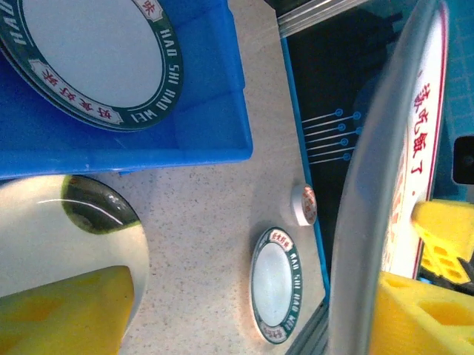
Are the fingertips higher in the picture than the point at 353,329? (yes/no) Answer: Yes
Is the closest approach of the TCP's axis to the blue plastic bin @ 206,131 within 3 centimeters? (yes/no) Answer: No
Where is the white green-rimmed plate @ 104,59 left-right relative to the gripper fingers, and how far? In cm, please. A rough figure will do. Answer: 13 to the left
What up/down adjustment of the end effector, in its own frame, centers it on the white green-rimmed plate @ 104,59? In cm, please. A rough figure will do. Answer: 5 up
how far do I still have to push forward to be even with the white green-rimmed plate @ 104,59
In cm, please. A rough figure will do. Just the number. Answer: 22
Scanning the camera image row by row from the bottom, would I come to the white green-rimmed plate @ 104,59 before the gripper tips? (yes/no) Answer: No
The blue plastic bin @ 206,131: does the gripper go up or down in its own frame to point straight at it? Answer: down
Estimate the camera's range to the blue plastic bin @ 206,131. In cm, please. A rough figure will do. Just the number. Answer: 32
